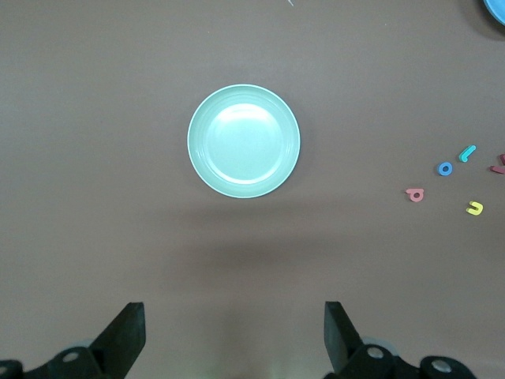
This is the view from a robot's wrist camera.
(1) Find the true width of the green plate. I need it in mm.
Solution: Approx. 195 mm.
